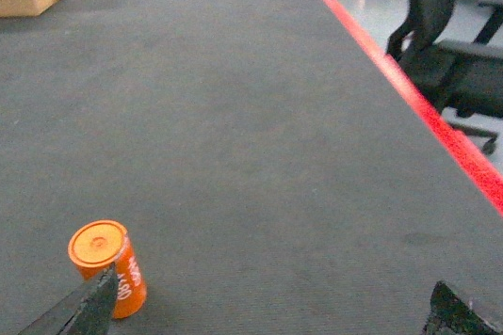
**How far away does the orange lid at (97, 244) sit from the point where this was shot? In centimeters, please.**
28.6

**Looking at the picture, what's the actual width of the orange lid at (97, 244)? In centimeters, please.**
4.1

